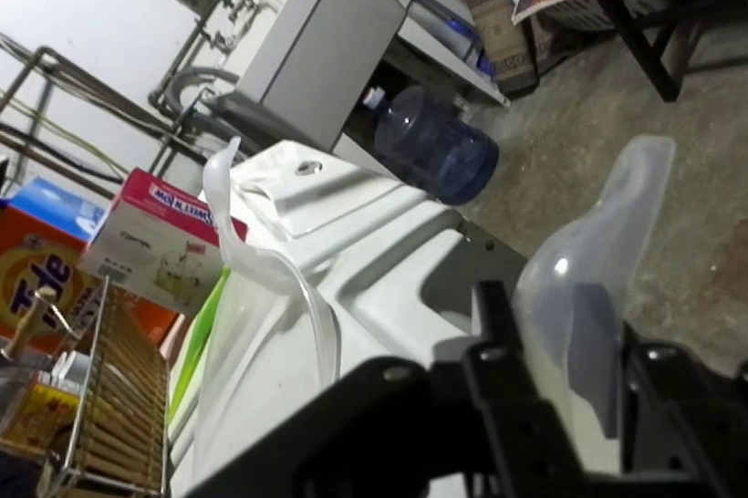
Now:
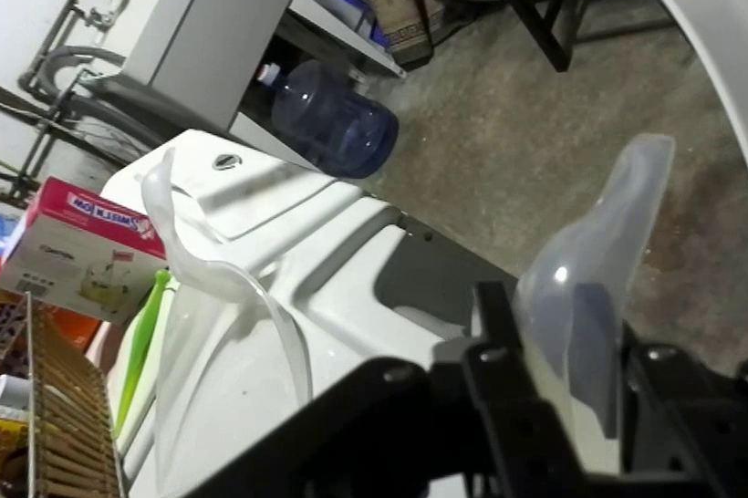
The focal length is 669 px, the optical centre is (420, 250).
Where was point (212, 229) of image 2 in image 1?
[282, 228]
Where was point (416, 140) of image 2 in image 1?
[515, 169]
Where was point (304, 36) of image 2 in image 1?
[412, 63]
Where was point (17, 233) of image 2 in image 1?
[103, 220]
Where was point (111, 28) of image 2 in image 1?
[233, 51]
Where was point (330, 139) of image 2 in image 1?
[430, 164]
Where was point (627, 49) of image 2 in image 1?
[742, 79]
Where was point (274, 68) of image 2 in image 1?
[379, 92]
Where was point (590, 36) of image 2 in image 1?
[703, 66]
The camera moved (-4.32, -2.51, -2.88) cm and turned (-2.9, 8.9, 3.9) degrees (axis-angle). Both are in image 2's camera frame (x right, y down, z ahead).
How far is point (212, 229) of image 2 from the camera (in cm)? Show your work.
Match in image 1: (282, 228)
Lens distortion: small
Without the rotation = (282, 228) rotated by (2.9, -8.9, -3.9) degrees = (166, 206)
Shift in x = 166 - 212 = -46 px
Pixels from centre = 166 - 420 = -254 px
Depth = (focal length * move right - pixels from centre * move ahead) / shift = (669 * (-4.32) - (-254) * (-2.88)) / (-46) = (-2890.08 - 731.52) / (-46) = -3621.6 / (-46) = 78.7 cm
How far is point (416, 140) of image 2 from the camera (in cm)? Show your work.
Match in image 1: (515, 169)
Lens distortion: small
Without the rotation = (515, 169) rotated by (2.9, -8.9, -3.9) degrees = (404, 133)
Shift in x = 404 - 416 = -12 px
Pixels from centre = 404 - 420 = -16 px
Depth = (focal length * move right - pixels from centre * move ahead) / shift = (669 * (-4.32) - (-16) * (-2.88)) / (-12) = (-2890.08 - 46.08) / (-12) = -2936.16 / (-12) = 244.7 cm
